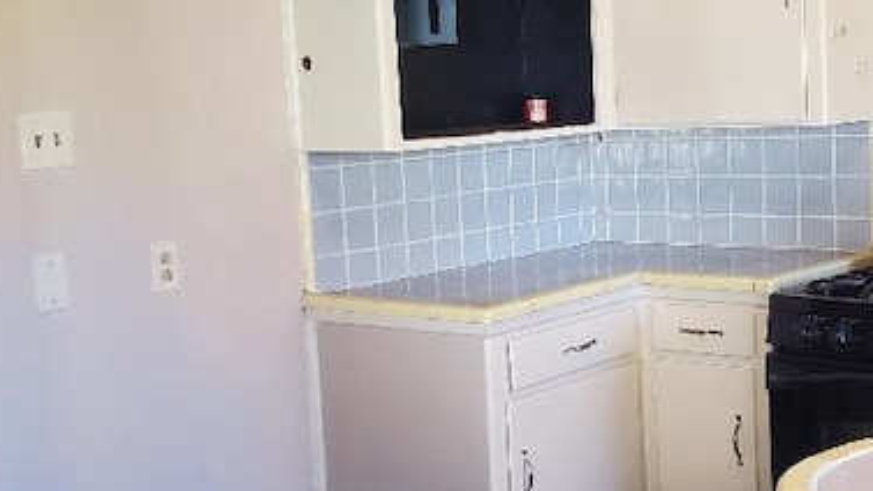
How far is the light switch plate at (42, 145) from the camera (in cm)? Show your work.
Edges: (46, 112), (46, 170)
Actual size ~ 12.3 cm
Size in the image = 170 - 112 = 58 px
Focal length ~ 1530 px
Distance from the camera = focal length * actual size / size in the image = 1530 * 12.3 / 58 = 324.5 cm
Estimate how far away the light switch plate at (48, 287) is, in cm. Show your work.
Edges: (47, 252), (53, 314)
Actual size ~ 13.0 cm
Size in the image = sqrt((53 - 47)**2 + (314 - 252)**2) = 62 px
Distance from the camera = focal length * actual size / size in the image = 1530 * 13.0 / 62 = 320.8 cm
